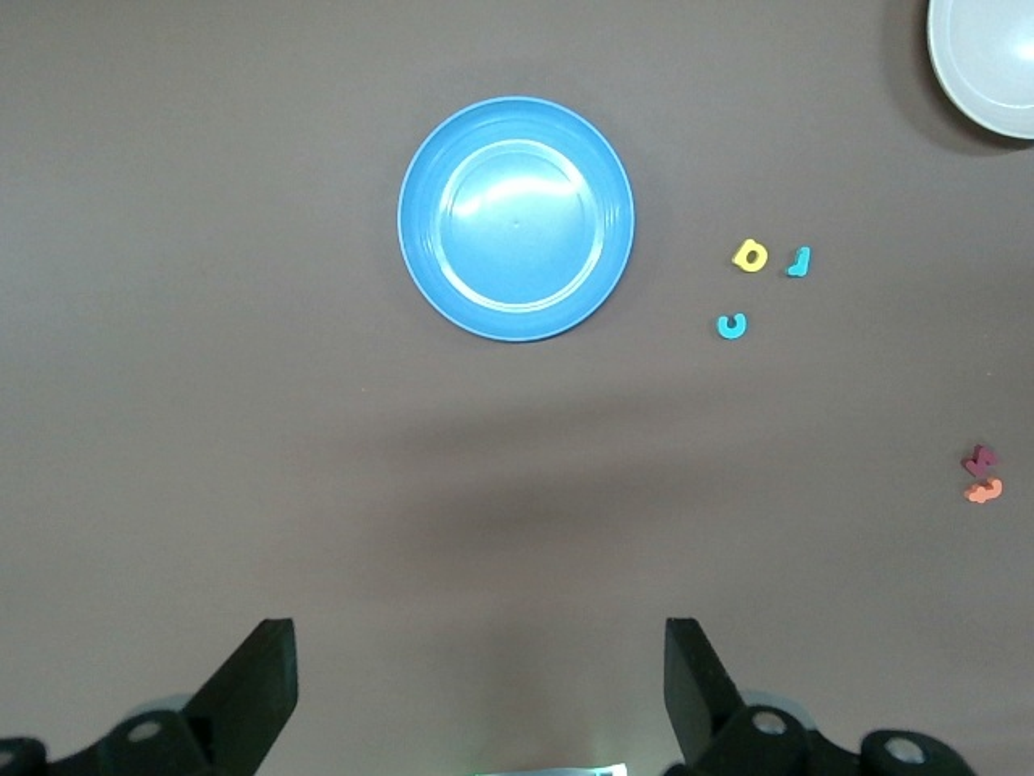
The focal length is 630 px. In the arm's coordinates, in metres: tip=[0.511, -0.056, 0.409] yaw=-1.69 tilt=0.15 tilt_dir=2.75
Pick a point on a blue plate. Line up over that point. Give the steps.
Blue plate: pixel (514, 201)
Where the gripper would land: (529, 356)
Error right in the picture ≈ -0.010 m
Error up in the picture ≈ 0.135 m
Picture right, in the arm's axes = (cos(yaw), sin(yaw)) = (cos(-1.69), sin(-1.69)) = (-0.119, -0.993)
Picture up, in the arm's axes = (-sin(yaw), cos(yaw)) = (0.993, -0.119)
Move = error right × picture right + error up × picture up = -0.010 × (-0.119, -0.993) + 0.135 × (0.993, -0.119) = (0.135, -0.006) m
New position = tip + move = (0.511, -0.056) + (0.135, -0.006) = (0.646, -0.062) m
Length of the move = √(0.135² + (-0.006)²) = 0.135 m
Lined up to begin with (within 0.02 m)? 0.135 ≥ 0.02, so no
